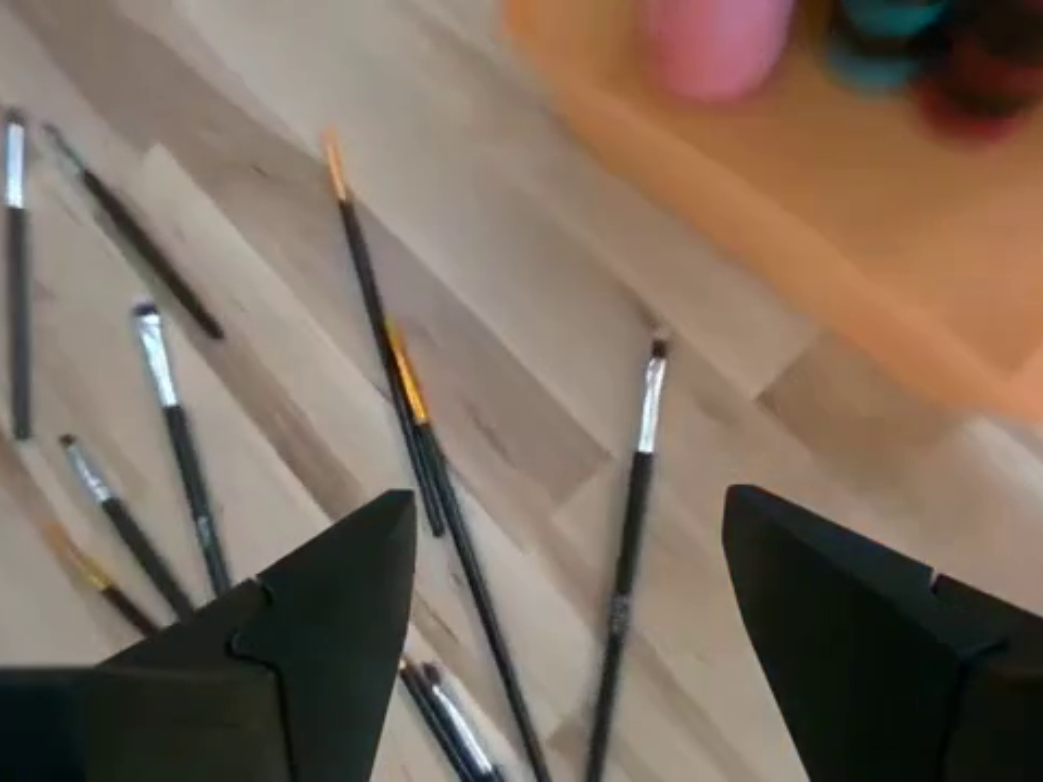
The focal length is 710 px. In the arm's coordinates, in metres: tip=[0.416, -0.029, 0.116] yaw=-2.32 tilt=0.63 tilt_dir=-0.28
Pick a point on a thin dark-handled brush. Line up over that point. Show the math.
Thin dark-handled brush: at (114, 207)
Going straight down, the gripper lands at: (669, 520)
Offset right in the picture: about -0.225 m
Offset up in the picture: about 0.130 m
Picture right, in the arm's axes = (cos(yaw), sin(yaw)) = (cos(-2.32), sin(-2.32)) = (-0.681, -0.732)
Picture up, in the arm's axes = (-sin(yaw), cos(yaw)) = (0.732, -0.681)
Move = offset right * picture right + offset up * picture up = -0.225 * (-0.681, -0.732) + 0.130 * (0.732, -0.681) = (0.248, 0.076) m
New position = tip + move = (0.416, -0.029) + (0.248, 0.076) = (0.664, 0.047) m
Distance to move = sqrt(0.248^2 + 0.076^2) = 0.259 m
Lined up already (within 0.02 m)? 0.259 >= 0.02, so no
